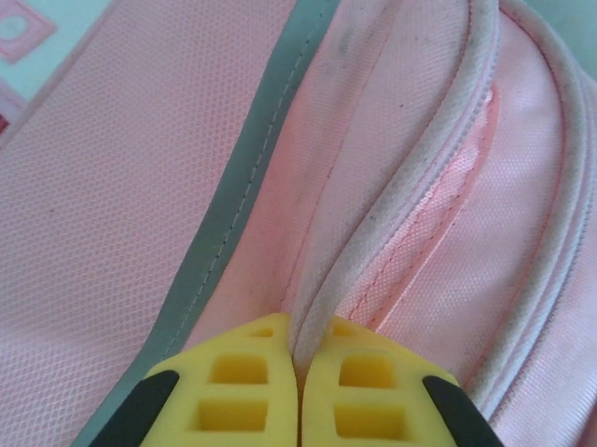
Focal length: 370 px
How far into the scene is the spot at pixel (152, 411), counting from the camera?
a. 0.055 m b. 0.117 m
a
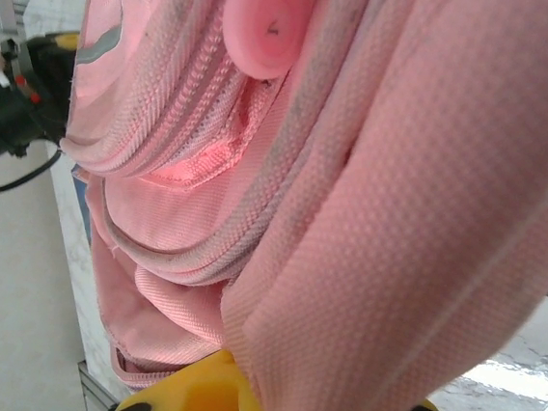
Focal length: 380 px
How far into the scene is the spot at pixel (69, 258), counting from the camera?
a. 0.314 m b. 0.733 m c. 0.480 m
b
